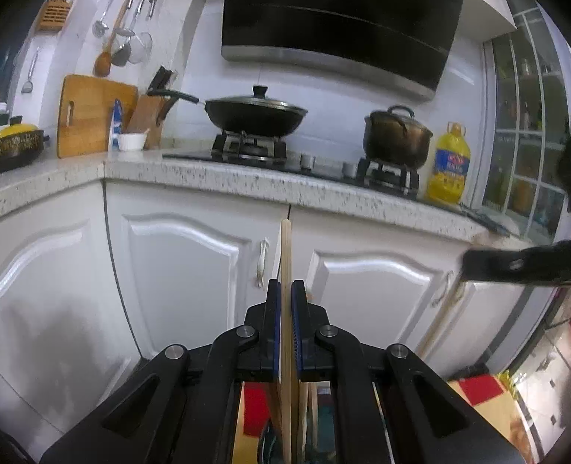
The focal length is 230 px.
measured depth of the oil bottle at 448,164 (m) = 0.736
the speckled counter at 249,179 range from camera (m) = 0.377
depth at the pot at 396,137 (m) = 0.548
pixel 150,97 distance to camera (m) = 0.625
pixel 113,98 distance from viewpoint (m) = 0.555
